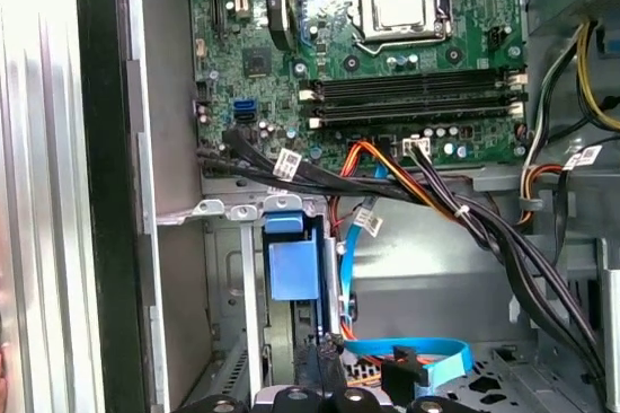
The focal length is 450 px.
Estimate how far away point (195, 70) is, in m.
0.344
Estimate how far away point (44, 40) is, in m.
0.375
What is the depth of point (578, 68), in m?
0.299
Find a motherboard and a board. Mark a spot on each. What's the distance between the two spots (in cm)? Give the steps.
Motherboard: pixel (346, 28), depth ~ 33.4 cm
Board: pixel (240, 66), depth ~ 34.1 cm
Offset across the image ~ 8.4 cm
Depth offset = 34.1 - 33.4 = 0.7 cm
Total distance = sqrt(offset across the image**2 + depth offset**2) = sqrt(8.4**2 + 0.7**2) = 8.4 cm
